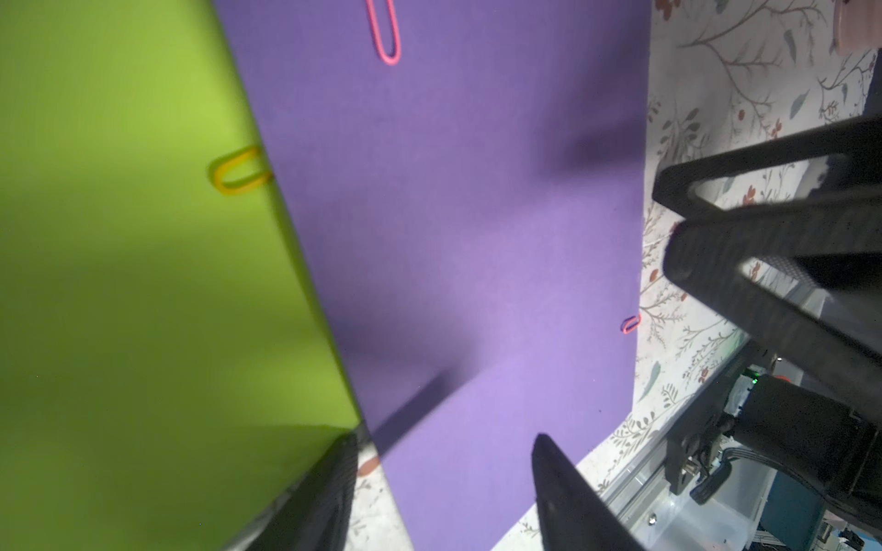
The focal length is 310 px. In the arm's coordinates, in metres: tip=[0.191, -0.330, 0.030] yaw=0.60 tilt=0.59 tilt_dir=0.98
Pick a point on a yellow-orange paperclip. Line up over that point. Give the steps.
Yellow-orange paperclip: pixel (231, 188)
Spot straight below the gripper: (418, 419)
Offset right in the image ≈ -0.043 m
Offset up in the image ≈ 0.073 m
Image right, in the arm's axes = (cos(yaw), sin(yaw)) = (cos(0.60), sin(0.60)) = (0.825, 0.565)
Image up, in the arm's axes = (-sin(yaw), cos(yaw)) = (-0.565, 0.825)
Move = offset right · image right + offset up · image up = -0.043 · (0.825, 0.565) + 0.073 · (-0.565, 0.825) = (-0.077, 0.036) m
Goal = tip + move = (0.191, -0.330) + (-0.077, 0.036) = (0.114, -0.294) m
Distance to move = √((-0.077)² + 0.036²) = 0.085 m
Lined up before the move (within 0.02 m)? 0.085 ≥ 0.02, so no
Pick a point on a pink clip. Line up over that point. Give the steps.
Pink clip: pixel (390, 62)
Spot straight below the gripper: (418, 419)
Offset right in the image ≈ -0.007 m
Offset up in the image ≈ 0.100 m
Image right, in the arm's axes = (cos(yaw), sin(yaw)) = (cos(0.60), sin(0.60)) = (0.825, 0.565)
Image up, in the arm's axes = (-sin(yaw), cos(yaw)) = (-0.565, 0.825)
Move = offset right · image right + offset up · image up = -0.007 · (0.825, 0.565) + 0.100 · (-0.565, 0.825) = (-0.062, 0.079) m
Goal = tip + move = (0.191, -0.330) + (-0.062, 0.079) = (0.129, -0.251) m
Distance to move = √((-0.062)² + 0.079²) = 0.100 m
Lined up before the move (within 0.02 m)? 0.100 ≥ 0.02, so no
